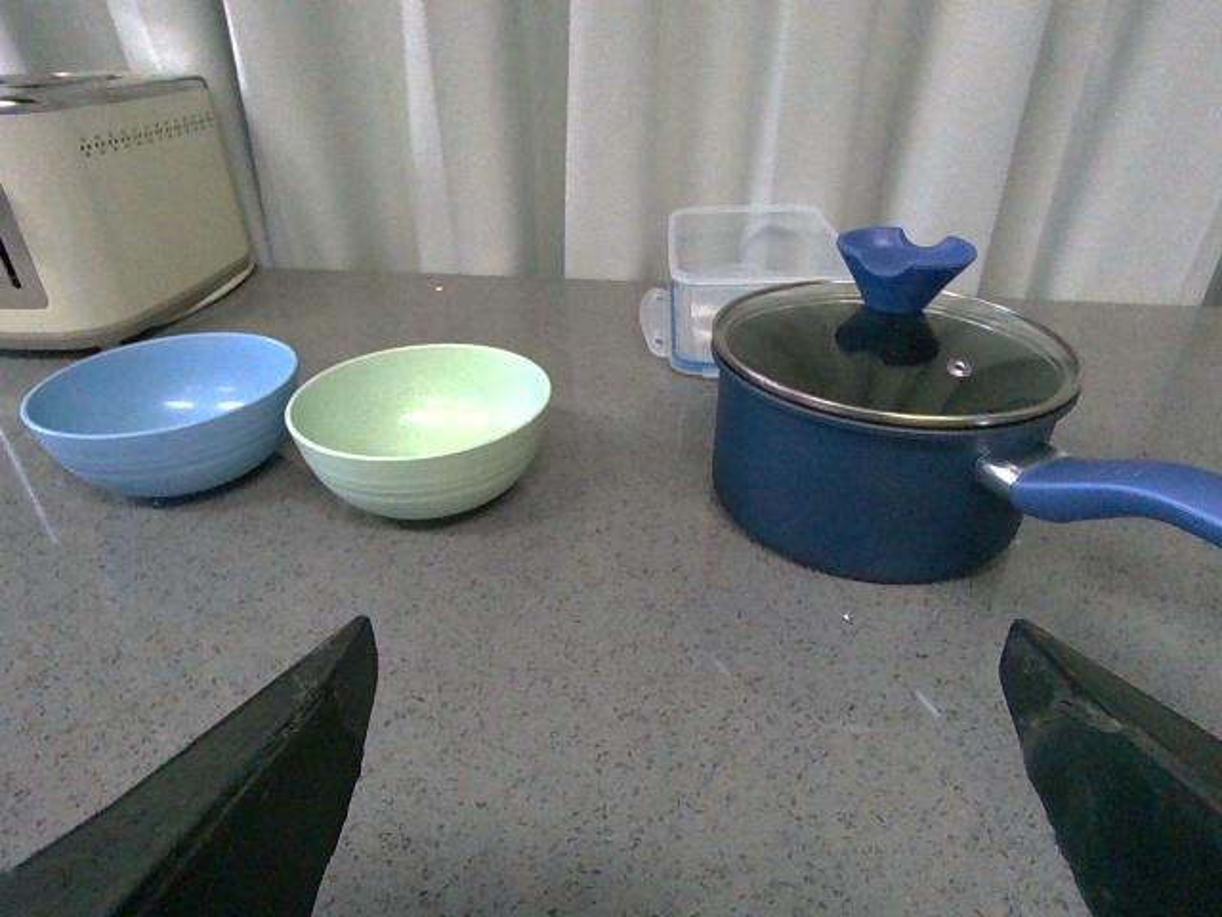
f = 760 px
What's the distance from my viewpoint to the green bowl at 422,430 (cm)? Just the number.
44.3
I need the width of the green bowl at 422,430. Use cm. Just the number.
12.1
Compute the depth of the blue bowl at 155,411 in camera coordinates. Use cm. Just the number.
44.9
